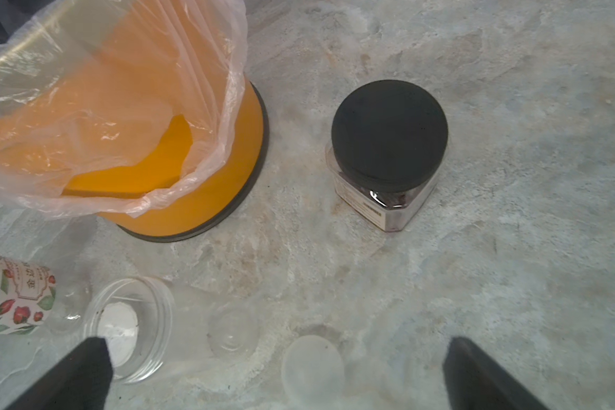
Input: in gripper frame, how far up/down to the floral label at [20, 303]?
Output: Down by 17.9 centimeters.
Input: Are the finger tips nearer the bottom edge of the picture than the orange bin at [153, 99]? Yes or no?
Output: Yes.
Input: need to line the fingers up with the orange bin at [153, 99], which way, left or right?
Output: Left.
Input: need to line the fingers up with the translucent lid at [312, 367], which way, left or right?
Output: Right.
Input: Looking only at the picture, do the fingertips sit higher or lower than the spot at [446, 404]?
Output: Higher.
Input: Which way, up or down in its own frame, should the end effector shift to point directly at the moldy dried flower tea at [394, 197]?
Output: Down.
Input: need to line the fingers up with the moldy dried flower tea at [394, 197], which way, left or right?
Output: Right.
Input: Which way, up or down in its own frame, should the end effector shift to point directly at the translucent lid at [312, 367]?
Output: Down.
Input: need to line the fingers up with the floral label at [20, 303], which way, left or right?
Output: Left.
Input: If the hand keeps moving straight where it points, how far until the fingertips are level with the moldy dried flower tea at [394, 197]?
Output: 16.8 centimeters.
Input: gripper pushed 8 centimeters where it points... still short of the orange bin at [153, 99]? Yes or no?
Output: Yes.
